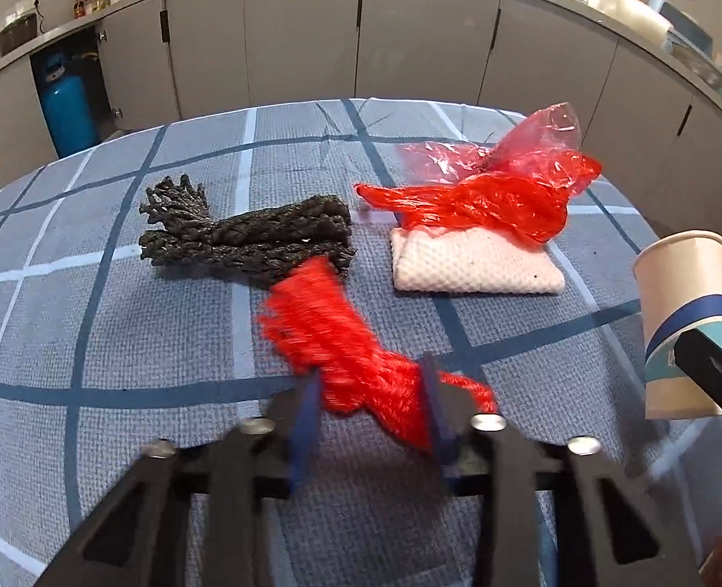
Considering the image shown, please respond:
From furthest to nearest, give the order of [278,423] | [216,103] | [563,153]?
[216,103] > [563,153] > [278,423]

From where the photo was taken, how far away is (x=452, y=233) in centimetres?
17.6

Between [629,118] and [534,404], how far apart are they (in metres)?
1.259

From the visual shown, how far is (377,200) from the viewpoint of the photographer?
18.0 cm

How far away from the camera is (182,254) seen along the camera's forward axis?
0.149 meters

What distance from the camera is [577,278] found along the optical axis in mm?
189

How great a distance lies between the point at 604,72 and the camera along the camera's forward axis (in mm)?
669

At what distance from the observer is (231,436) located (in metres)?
0.074

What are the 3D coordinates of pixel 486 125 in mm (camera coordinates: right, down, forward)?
(144, -193, 326)

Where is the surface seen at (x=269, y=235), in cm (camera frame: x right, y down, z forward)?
(-4.3, -2.7, 14.8)

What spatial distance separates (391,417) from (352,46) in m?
1.131

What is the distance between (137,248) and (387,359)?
0.179m

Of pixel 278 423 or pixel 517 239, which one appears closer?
pixel 278 423

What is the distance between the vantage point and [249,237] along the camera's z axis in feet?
0.486

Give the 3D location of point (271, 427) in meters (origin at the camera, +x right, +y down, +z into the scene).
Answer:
(-0.023, 0.035, 0.078)

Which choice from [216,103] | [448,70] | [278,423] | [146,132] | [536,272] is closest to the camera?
[278,423]

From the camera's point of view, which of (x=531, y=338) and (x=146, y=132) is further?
(x=146, y=132)

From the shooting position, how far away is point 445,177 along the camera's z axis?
0.663 feet

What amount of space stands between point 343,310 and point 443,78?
1.074 m

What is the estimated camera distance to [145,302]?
0.517 ft

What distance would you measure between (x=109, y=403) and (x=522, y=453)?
17.1 centimetres

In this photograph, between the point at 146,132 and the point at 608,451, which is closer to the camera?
the point at 608,451
